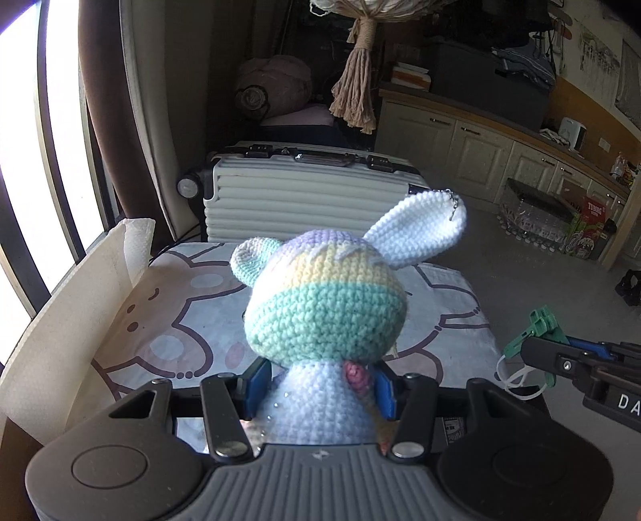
Of the point at (514, 196) and the point at (228, 469), the camera is closer to the point at (228, 469).
The distance between the lens and the point at (373, 257) is 5.3 inches.
The point at (424, 326) is at a depth of 20.6 inches.
Measured in 3D, the distance from the point at (228, 469) to the point at (373, 257) is 4.2 inches.
The distance between the lens and the point at (346, 355) is 4.8 inches.
